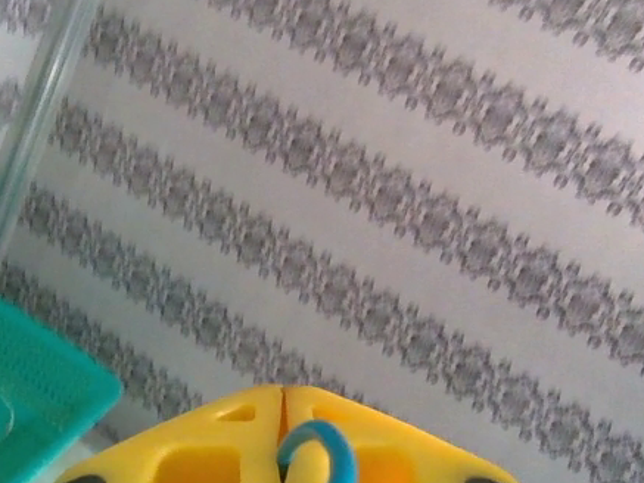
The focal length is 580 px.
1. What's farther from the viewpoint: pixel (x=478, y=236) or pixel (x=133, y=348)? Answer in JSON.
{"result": "pixel (x=133, y=348)"}
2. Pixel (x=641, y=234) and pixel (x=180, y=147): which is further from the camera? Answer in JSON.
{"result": "pixel (x=180, y=147)"}
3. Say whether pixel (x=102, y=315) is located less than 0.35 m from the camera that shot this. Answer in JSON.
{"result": false}
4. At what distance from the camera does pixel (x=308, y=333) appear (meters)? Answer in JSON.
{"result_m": 0.735}
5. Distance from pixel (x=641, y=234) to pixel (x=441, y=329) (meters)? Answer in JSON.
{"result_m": 0.232}
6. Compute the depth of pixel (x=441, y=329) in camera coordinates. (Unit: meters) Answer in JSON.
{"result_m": 0.692}
